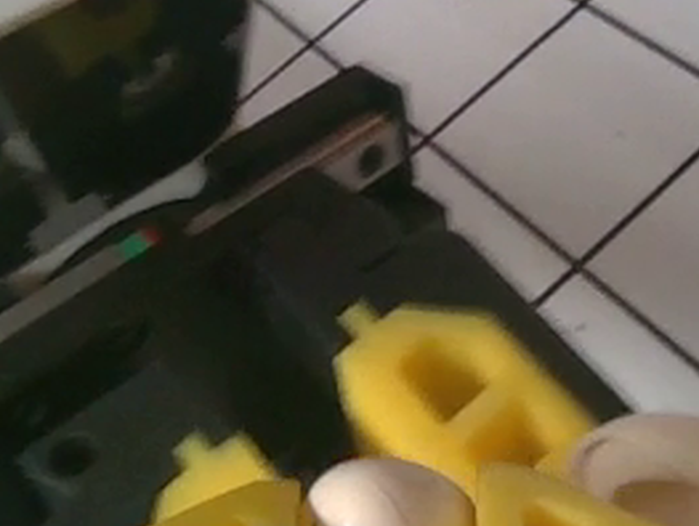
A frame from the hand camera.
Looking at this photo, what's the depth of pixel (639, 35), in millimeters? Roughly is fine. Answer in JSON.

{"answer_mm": 466}

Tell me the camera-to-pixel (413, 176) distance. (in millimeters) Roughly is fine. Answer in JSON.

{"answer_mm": 176}

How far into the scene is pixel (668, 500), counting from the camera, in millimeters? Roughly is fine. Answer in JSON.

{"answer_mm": 109}

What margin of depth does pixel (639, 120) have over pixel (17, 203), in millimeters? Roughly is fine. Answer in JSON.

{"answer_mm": 340}

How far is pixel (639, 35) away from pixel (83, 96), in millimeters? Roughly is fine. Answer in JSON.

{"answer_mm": 410}

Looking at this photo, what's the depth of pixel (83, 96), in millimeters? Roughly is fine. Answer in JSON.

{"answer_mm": 96}

